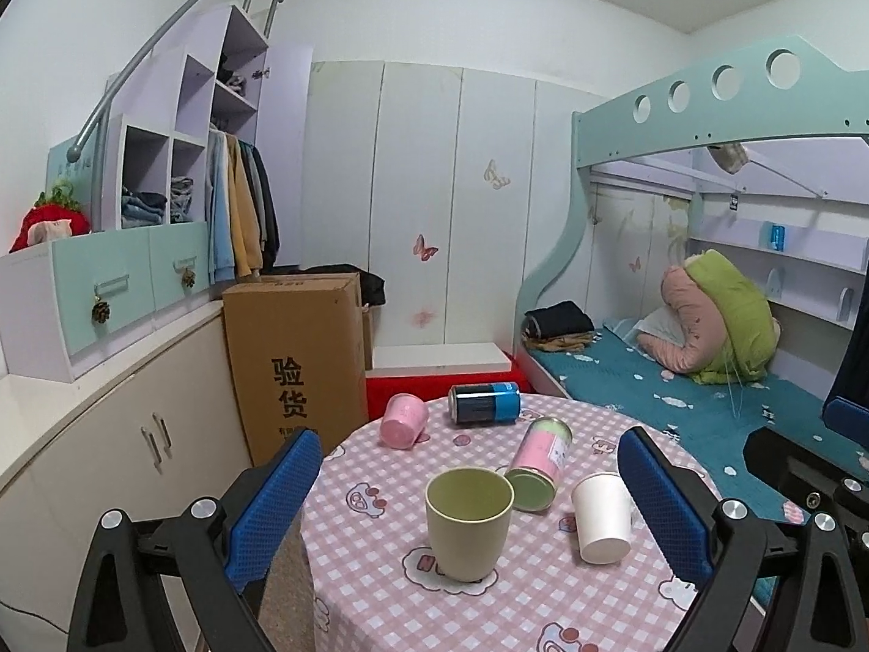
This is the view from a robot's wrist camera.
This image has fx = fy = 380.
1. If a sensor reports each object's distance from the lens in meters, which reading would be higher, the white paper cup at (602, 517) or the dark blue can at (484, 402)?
The dark blue can
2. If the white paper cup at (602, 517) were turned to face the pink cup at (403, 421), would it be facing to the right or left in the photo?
Left
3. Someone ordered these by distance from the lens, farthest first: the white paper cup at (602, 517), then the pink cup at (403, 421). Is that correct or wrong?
Wrong
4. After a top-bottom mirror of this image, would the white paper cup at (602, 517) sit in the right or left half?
Right
